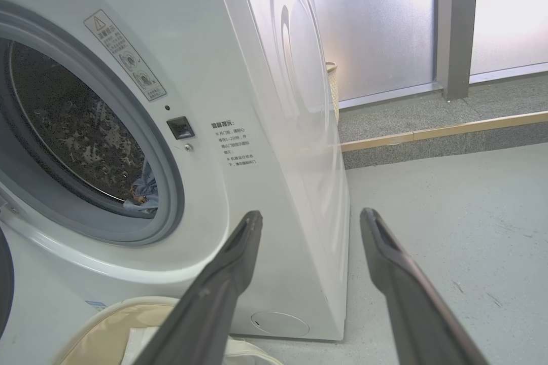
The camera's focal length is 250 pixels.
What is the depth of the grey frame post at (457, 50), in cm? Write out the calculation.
True size ≈ 13.0 cm
Endpoints: (436, 50), (471, 50)
Size in the image = 471 - 436 = 35 px
Depth = focal length · true size / size in the image = 250 · 13.0 / 35 = 92.9 cm
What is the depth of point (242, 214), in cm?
29.5
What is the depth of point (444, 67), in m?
0.98
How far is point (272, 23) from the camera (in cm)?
25.7
